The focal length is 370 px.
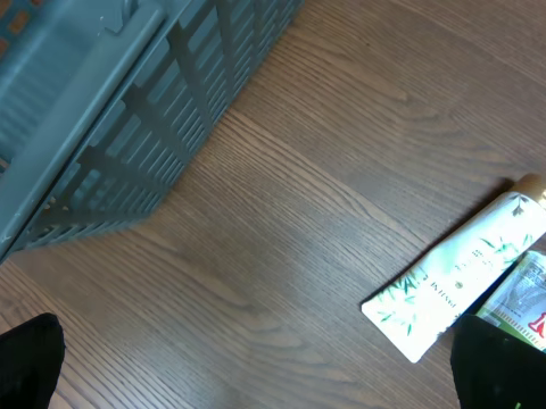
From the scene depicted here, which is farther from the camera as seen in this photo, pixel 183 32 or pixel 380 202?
pixel 380 202

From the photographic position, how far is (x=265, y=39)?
1.089ft

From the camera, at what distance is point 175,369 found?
385 mm

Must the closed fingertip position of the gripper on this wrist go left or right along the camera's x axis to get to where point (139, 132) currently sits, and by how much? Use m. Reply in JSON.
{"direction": "left", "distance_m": 0.070}

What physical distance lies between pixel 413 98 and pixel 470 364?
1.250 feet

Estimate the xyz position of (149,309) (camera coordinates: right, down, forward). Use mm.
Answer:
(-133, 114, 391)

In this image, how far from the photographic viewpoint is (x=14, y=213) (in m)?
0.127

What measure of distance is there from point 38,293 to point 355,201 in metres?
0.363

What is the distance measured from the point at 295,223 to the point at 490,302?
0.198 metres

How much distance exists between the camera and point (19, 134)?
383 mm

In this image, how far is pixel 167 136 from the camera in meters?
0.259

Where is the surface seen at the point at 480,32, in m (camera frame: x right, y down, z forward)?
(0.230, -0.192, 0.422)

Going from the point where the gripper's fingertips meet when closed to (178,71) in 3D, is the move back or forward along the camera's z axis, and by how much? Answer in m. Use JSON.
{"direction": "forward", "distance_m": 0.108}

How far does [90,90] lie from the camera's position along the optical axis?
131 mm

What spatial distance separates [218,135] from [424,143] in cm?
22.4

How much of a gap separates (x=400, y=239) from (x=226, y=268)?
187 millimetres

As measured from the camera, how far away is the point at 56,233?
7.78 inches

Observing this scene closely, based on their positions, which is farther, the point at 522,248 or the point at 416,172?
the point at 416,172

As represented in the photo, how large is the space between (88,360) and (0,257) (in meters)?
0.314

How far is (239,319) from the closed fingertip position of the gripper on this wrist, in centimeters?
30.9

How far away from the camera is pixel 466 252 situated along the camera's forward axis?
0.364 metres

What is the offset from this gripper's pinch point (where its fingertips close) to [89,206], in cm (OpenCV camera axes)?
(-10.2, -3.3, 11.6)

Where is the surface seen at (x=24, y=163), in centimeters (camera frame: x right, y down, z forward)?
(-9.1, -1.5, 12.9)

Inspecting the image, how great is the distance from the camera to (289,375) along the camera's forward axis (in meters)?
0.384

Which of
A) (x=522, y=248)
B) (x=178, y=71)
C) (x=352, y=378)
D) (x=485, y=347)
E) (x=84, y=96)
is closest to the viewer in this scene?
(x=485, y=347)

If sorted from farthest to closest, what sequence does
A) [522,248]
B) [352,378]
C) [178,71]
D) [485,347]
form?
[352,378], [522,248], [178,71], [485,347]
